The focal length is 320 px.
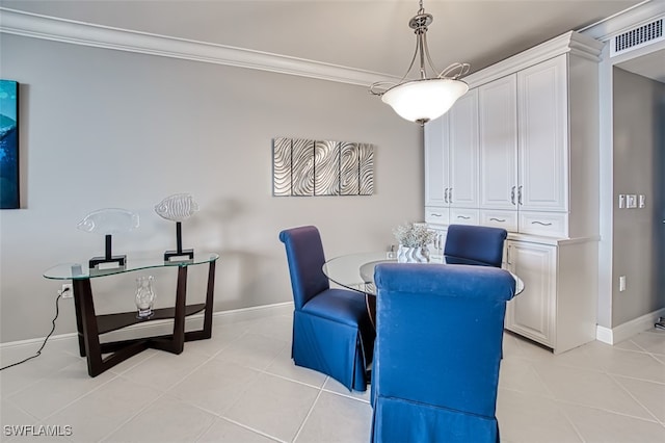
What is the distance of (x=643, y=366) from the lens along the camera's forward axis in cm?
218

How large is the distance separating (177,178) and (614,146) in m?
3.59

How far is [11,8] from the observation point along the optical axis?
87.1 inches

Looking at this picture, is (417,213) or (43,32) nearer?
(43,32)

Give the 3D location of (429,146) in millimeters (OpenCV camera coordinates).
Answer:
(1111, -861, 3646)

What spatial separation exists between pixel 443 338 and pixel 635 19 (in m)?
2.79

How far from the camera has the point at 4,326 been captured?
239 cm

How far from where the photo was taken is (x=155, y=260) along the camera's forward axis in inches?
99.0

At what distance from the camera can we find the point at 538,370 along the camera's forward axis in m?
2.16

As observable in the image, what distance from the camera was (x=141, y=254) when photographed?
106 inches

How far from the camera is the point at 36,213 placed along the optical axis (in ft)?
7.93

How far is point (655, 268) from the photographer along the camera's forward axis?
2.84 m

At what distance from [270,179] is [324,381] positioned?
1.86m

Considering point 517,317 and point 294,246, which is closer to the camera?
point 294,246

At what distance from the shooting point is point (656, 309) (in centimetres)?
286

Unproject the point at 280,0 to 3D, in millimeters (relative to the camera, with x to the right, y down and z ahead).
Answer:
(-352, -1481, 2139)

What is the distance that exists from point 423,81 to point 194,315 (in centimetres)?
268

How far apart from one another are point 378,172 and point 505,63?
1.50m

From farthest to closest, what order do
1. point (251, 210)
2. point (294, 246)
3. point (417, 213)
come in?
point (417, 213) > point (251, 210) > point (294, 246)

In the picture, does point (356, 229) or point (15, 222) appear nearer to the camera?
point (15, 222)

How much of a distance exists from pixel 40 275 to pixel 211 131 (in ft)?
5.70

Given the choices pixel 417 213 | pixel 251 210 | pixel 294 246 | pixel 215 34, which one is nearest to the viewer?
pixel 294 246

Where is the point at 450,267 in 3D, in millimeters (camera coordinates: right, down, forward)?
(440, 172, 1188)
